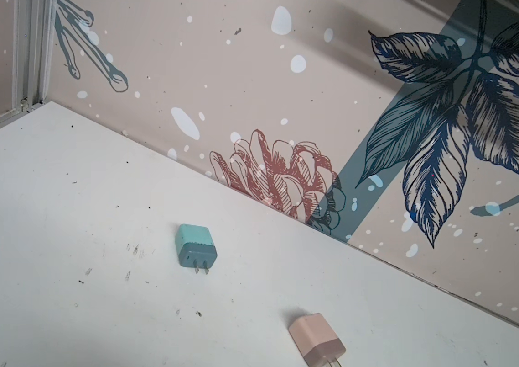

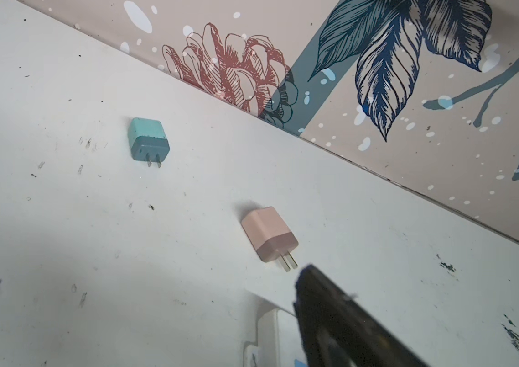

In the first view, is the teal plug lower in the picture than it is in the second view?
yes

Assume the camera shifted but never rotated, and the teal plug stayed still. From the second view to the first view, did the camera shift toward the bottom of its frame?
no

